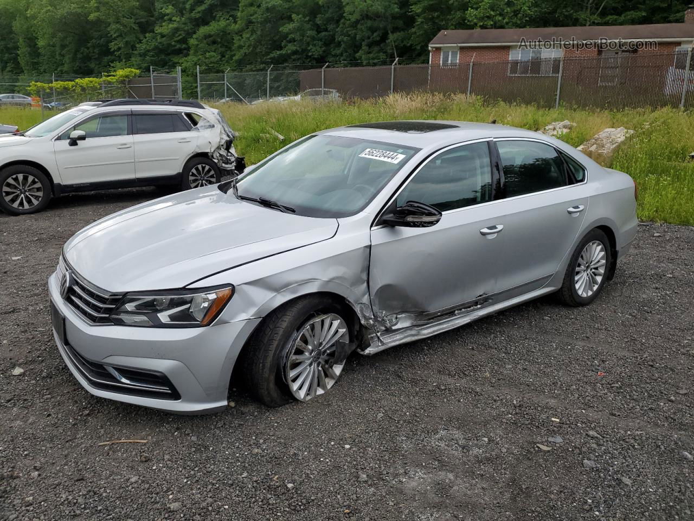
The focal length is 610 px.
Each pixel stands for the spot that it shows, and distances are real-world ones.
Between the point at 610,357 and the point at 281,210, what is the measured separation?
8.57ft

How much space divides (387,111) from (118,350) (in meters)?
13.9

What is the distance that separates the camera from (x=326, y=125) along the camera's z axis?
1464cm

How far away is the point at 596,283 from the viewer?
215 inches

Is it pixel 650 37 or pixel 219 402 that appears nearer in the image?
pixel 219 402

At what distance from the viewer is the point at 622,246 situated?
220 inches

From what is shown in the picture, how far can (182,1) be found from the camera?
59938 mm

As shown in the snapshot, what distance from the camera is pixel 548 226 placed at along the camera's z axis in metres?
4.77

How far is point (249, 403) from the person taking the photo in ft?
12.0

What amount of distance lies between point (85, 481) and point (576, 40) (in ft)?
115

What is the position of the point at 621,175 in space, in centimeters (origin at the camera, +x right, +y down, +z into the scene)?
(253, -78, 563)

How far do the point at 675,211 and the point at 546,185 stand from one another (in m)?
4.68

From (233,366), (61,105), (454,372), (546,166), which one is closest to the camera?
(233,366)

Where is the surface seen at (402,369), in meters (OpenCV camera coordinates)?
(0.38, 0.74, 4.16)

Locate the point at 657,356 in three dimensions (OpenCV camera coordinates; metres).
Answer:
(2.28, 0.71, 4.48)

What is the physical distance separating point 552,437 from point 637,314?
2.35m

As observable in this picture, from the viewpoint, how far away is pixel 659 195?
9.09 meters

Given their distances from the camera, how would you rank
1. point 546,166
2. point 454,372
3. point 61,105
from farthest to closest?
point 61,105
point 546,166
point 454,372

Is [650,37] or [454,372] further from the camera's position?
[650,37]

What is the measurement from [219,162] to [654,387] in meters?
8.11

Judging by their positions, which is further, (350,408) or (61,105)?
(61,105)

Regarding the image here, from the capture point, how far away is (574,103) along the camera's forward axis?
18.7 m

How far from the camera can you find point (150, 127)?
9898 mm
